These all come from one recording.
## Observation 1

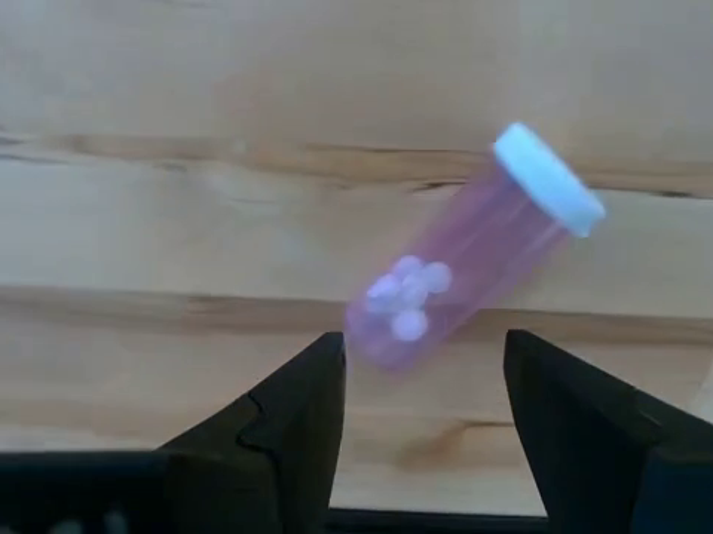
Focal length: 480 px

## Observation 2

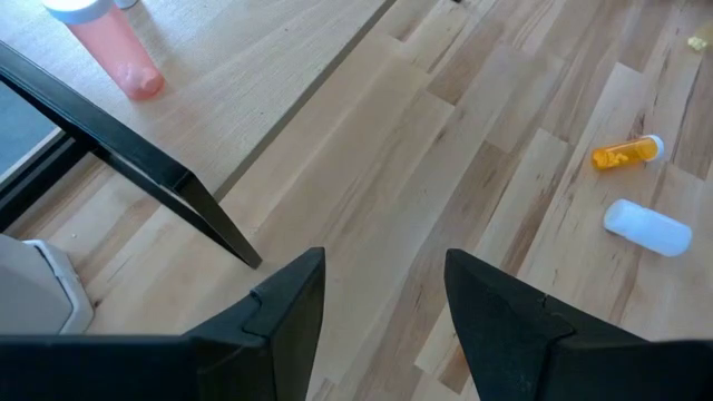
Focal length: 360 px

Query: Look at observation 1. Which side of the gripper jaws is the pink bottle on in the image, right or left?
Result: right
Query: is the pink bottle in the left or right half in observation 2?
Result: left
